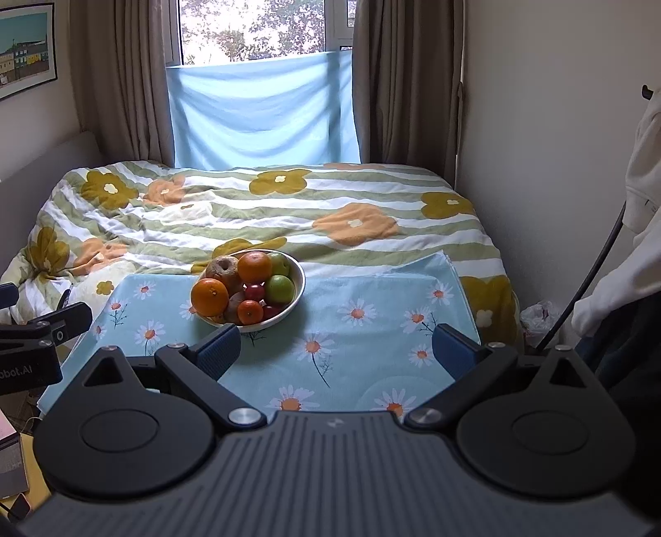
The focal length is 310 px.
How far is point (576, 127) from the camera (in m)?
0.60
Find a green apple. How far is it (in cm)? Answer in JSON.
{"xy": [279, 288], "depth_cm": 47.7}
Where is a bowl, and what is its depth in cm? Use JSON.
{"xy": [297, 274], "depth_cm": 53.7}
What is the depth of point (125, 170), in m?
1.36
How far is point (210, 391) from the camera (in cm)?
6.5
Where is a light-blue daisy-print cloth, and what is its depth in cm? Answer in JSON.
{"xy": [354, 345], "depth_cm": 44.4}
